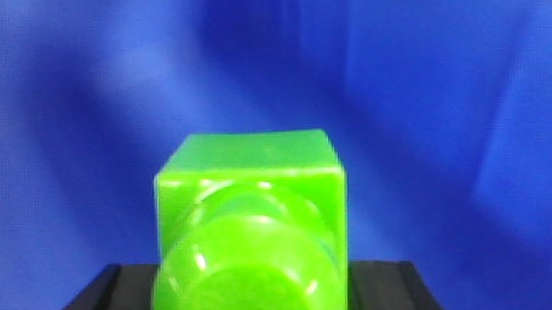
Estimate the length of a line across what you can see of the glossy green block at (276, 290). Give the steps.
Actual span ≈ 2.8 cm
Opposite edges: (154, 290), (346, 290)
Span in pixels = 346 - 154 = 192 px
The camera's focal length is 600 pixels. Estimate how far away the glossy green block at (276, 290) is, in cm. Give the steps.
Depth = focal length × actual span / span in pixels = 600 × 2.8 / 192 = 8.8 cm
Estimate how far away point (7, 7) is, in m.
0.431
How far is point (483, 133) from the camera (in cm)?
36.4
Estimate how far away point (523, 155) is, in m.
0.344
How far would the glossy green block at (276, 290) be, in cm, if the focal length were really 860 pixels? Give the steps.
Depth = focal length × actual span / span in pixels = 860 × 2.8 / 192 = 12.5 cm
